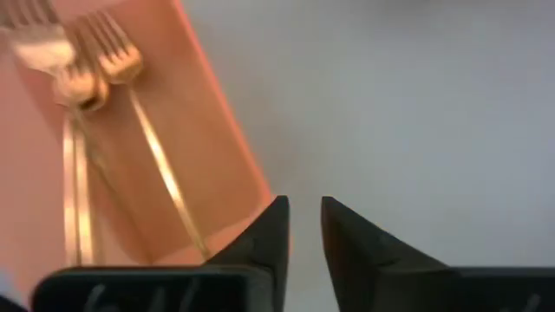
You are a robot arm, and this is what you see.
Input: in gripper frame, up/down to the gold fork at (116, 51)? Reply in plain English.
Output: Approximately 2.3 inches up.
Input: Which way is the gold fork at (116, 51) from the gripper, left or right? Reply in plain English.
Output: From what I can see, left.
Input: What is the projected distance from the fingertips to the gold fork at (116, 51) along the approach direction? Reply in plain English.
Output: Around 3.1 inches to go.
